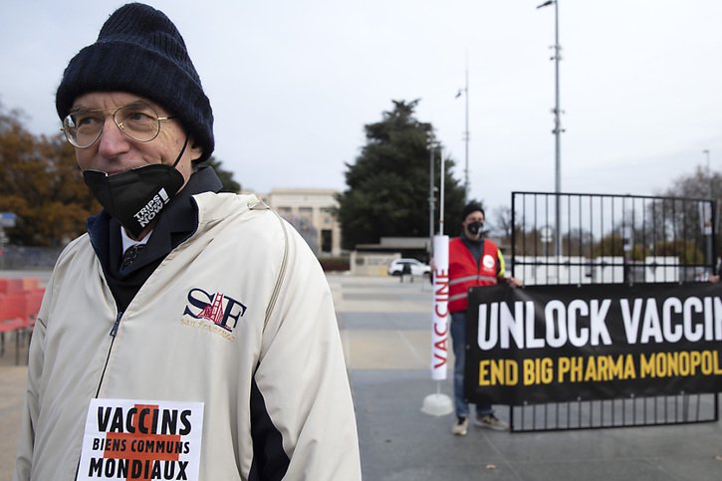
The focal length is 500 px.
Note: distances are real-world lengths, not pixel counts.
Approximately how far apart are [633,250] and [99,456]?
542cm

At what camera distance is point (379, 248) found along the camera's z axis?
51.7 meters

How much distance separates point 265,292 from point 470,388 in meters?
3.53

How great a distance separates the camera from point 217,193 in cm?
134

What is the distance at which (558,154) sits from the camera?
17.1 m

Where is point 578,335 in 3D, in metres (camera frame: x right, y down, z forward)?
(1.88, 0.82, 4.37)

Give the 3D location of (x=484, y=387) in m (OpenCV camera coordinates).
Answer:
(1.04, 1.25, 4.27)

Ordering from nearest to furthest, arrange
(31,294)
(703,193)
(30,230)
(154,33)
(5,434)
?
(154,33) → (5,434) → (31,294) → (703,193) → (30,230)

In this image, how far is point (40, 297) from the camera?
7.46 metres

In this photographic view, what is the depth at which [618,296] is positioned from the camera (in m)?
4.46

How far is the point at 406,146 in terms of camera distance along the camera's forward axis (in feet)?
169

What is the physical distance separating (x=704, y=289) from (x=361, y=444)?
11.2ft

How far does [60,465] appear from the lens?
43.9 inches

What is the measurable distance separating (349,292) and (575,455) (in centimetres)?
1673

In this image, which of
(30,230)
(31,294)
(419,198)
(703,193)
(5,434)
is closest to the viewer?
(5,434)

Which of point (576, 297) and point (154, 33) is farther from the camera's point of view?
point (576, 297)

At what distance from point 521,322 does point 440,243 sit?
96 centimetres

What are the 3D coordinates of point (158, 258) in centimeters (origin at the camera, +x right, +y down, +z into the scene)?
(-49, 4, 122)

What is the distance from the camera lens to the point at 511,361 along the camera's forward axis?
14.1ft

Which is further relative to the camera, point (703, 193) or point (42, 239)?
point (42, 239)

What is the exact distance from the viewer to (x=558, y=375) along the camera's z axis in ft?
14.3

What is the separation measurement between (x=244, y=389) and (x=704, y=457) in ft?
14.0

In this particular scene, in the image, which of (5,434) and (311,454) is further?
(5,434)
